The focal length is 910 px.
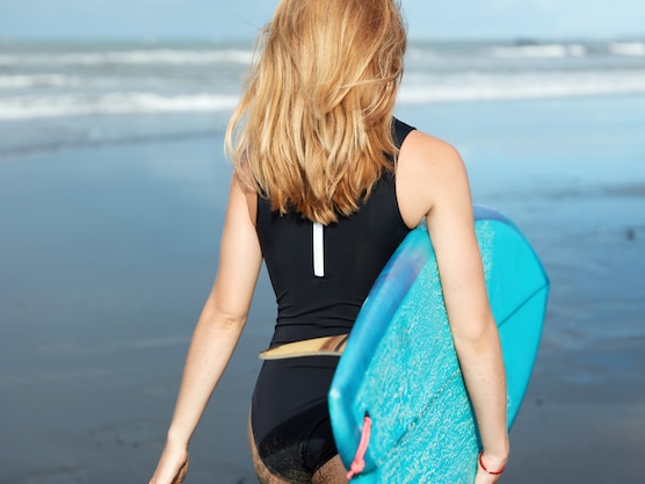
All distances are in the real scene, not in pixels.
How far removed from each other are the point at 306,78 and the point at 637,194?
6.14 meters

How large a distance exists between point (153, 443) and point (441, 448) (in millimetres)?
1719

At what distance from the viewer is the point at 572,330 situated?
4.27m

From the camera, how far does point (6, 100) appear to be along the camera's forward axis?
14037mm

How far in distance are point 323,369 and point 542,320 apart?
1137 mm

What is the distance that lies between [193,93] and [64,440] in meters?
12.9

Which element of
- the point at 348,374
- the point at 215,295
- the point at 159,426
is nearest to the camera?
the point at 348,374

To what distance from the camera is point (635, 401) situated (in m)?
3.51

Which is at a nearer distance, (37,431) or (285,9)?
(285,9)

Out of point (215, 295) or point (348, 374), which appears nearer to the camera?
point (348, 374)

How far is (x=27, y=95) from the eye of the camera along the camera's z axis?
15.1 m

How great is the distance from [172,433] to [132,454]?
5.07 ft

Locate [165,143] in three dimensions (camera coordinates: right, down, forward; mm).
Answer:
(-1743, -1094, 10055)

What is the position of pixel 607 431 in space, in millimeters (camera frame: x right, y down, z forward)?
(1034, 687, 3278)

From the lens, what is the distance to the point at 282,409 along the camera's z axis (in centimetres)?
163

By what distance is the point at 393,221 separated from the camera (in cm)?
161

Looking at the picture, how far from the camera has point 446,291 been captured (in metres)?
1.66

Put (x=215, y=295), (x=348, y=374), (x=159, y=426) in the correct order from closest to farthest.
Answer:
(x=348, y=374), (x=215, y=295), (x=159, y=426)

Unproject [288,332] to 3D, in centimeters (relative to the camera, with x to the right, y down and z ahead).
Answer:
(-6, 17, 168)

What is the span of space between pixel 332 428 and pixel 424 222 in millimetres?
453

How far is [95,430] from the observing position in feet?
11.3

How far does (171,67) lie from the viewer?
23.1 m

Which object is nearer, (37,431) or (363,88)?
(363,88)
